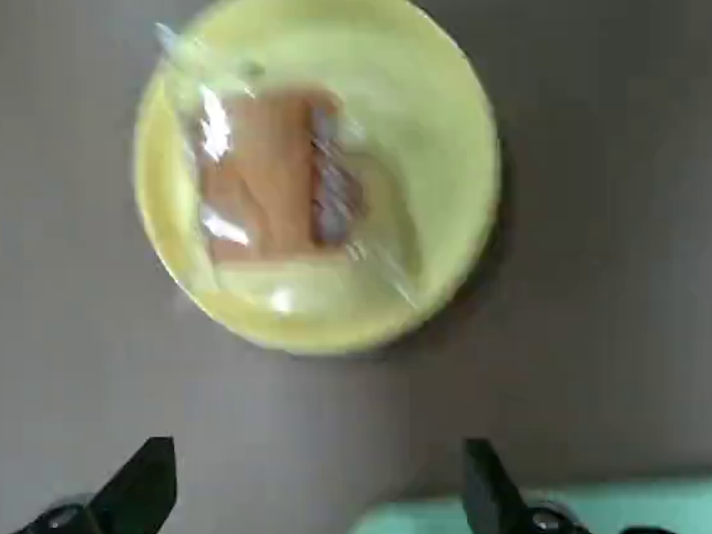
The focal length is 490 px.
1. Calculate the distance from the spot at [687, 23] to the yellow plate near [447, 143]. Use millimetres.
I get 128mm.
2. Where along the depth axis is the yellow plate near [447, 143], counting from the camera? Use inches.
Looks like 10.1in.
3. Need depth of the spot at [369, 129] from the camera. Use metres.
0.263m.
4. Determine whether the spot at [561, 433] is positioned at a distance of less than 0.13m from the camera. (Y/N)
N.
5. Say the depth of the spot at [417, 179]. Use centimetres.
It's about 26.3cm away.
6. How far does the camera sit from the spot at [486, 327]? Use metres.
Somewhere near 0.267m.
